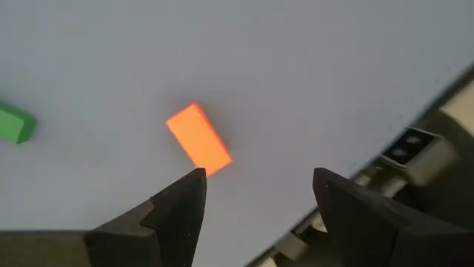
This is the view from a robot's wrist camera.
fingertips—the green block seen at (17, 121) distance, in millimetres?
217 mm

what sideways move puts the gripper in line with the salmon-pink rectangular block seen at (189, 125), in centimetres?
5.2 cm to the left

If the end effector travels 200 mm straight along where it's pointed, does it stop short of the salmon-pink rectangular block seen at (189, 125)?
no

